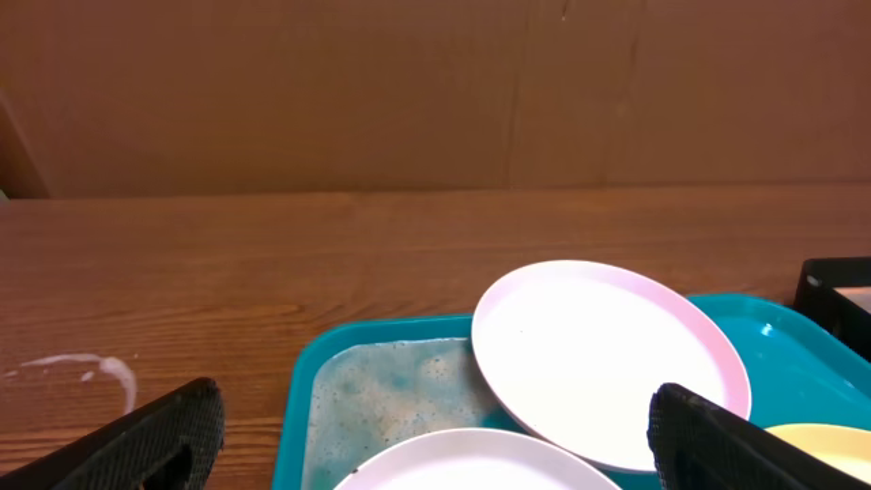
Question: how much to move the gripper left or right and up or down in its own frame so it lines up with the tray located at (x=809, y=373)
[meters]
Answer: right by 0.279 m / down by 0.159 m

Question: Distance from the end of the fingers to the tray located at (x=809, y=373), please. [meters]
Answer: 0.370 m

